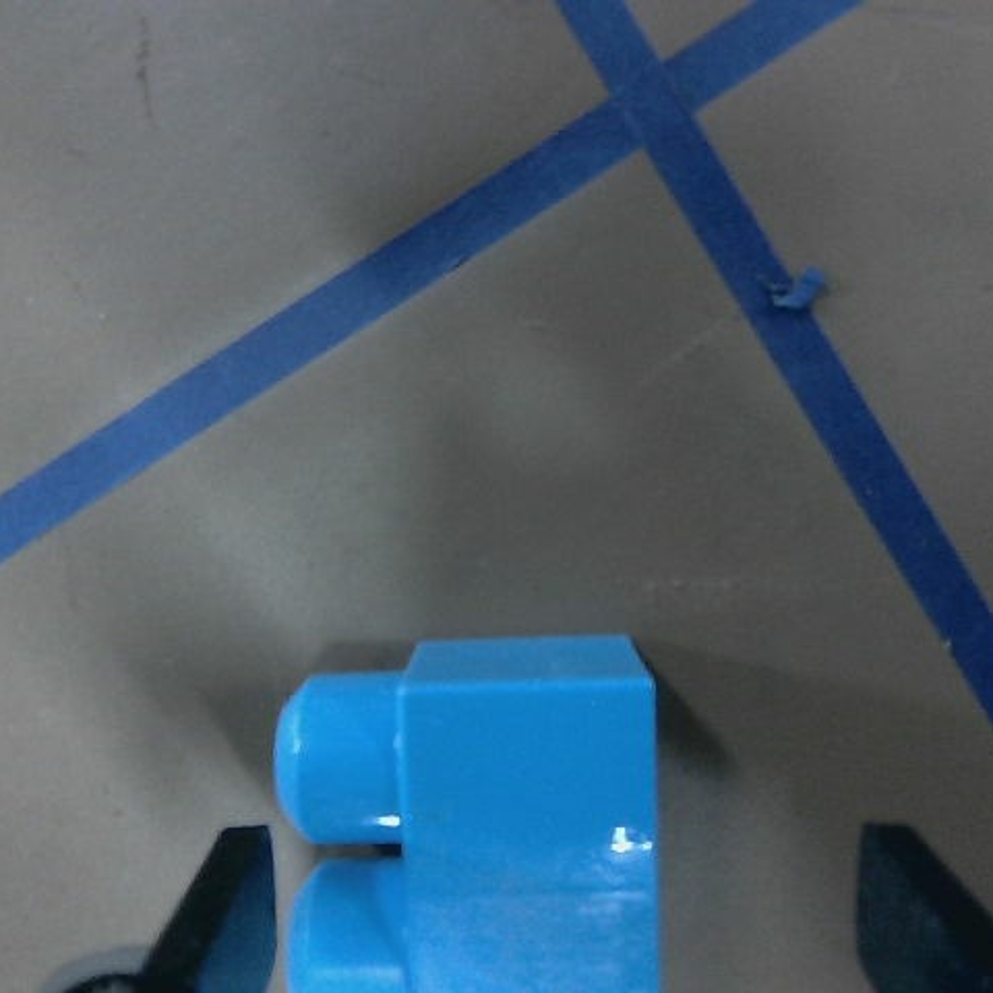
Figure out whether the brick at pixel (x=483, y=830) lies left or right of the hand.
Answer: left
